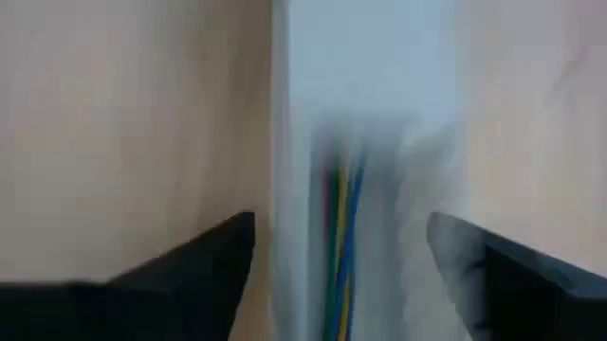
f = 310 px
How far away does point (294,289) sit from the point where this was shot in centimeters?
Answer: about 10.8cm
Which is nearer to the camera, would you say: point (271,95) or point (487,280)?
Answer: point (487,280)
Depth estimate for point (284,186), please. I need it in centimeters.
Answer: about 11.2cm
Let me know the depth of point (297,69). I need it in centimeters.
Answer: about 11.9cm
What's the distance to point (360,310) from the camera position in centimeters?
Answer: about 11.3cm
